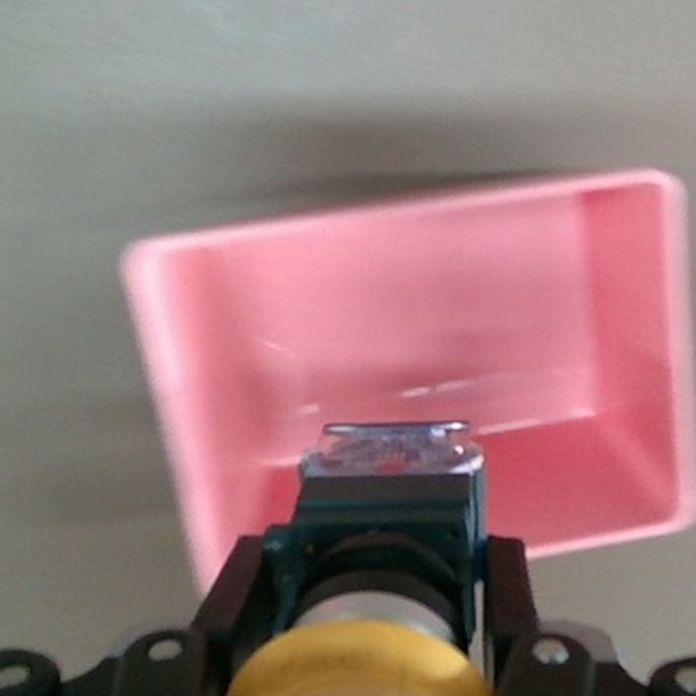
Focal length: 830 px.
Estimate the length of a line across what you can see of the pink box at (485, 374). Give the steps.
True size ≈ 15.2 cm
Edges: (162, 423), (690, 344)
Apparent size = √((690 − 162)² + (423 − 344)²) = 534 px
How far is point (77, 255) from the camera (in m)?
0.279
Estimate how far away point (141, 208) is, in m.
0.278
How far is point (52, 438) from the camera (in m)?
0.293
